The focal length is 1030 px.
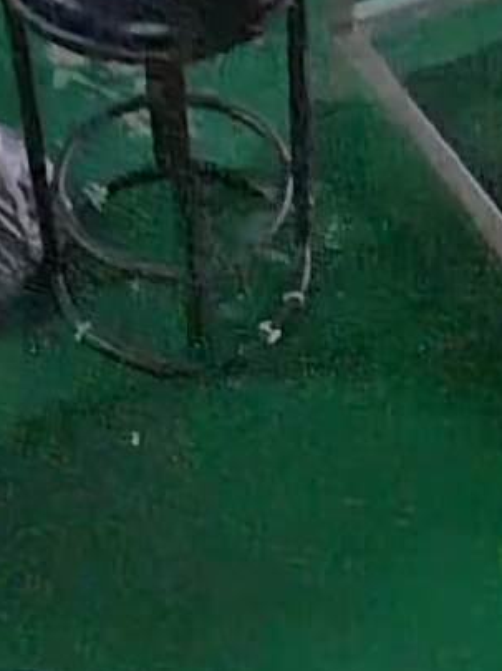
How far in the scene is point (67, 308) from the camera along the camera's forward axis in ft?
4.89

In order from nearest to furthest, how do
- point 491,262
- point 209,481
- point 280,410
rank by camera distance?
point 491,262 < point 280,410 < point 209,481

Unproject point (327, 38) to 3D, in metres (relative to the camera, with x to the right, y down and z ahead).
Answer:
(0.109, -0.417, 1.508)

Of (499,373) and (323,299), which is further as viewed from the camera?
(323,299)

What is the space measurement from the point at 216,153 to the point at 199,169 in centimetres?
3.9

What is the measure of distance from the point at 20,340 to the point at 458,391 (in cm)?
61.3

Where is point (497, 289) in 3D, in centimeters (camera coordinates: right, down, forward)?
(31.5, -5.9, 131.6)

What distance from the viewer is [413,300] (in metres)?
1.38

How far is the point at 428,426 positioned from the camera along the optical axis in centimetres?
136.1

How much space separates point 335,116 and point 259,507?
583 mm

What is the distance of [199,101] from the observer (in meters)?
1.42

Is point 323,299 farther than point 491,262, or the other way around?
point 323,299

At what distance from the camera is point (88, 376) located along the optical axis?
151.2cm

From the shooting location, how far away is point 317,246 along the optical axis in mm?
1546

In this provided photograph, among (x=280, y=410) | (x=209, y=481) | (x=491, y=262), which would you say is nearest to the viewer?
(x=491, y=262)

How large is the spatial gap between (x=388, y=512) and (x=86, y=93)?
2.624 ft

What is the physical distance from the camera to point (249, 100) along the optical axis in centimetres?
139.6

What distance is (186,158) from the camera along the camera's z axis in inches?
59.84

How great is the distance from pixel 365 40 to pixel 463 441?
0.59 metres

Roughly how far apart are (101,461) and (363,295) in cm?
47.9

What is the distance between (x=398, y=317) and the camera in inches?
54.67

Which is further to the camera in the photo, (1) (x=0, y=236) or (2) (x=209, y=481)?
(2) (x=209, y=481)

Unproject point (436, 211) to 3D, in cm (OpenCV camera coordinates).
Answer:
(24.2, -16.1, 135.8)
